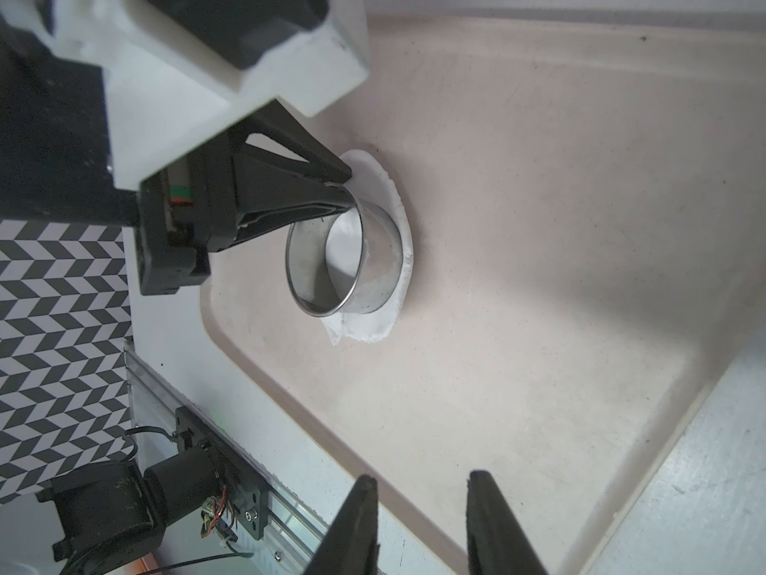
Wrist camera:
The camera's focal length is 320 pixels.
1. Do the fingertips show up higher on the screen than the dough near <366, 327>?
No.
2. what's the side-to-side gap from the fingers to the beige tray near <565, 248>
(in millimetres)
It comes to 72 mm right.
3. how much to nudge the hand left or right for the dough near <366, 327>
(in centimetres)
Roughly 2.2 cm left for the dough near <366, 327>.
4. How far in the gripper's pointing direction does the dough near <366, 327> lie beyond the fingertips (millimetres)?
112 mm ahead.
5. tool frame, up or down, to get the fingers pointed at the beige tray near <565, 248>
The gripper should go up.
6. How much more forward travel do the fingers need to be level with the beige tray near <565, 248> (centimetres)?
It's 7.7 cm.
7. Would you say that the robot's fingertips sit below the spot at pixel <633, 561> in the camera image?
No.
